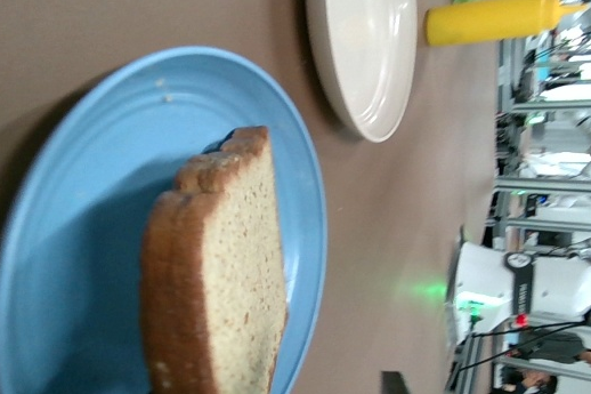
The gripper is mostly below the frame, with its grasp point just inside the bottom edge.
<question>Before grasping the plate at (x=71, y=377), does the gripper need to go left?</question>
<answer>yes</answer>
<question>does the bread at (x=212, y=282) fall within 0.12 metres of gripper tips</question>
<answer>yes</answer>
